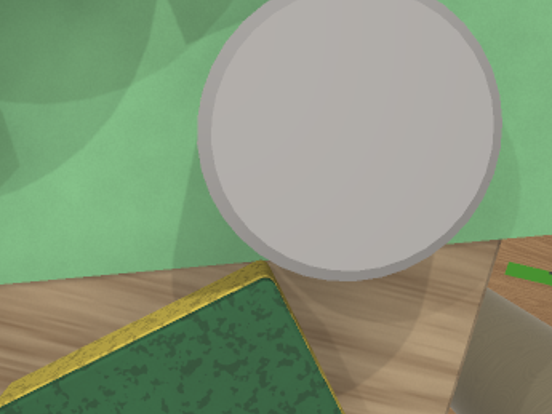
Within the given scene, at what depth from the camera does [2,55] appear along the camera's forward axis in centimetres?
19.8

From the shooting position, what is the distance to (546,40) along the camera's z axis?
0.698ft

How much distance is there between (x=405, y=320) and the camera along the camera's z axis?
222 mm

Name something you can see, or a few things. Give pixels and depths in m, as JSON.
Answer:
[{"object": "can", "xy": [349, 128], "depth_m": 0.176}]

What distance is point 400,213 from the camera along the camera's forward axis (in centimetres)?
18.0

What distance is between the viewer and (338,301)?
220 millimetres
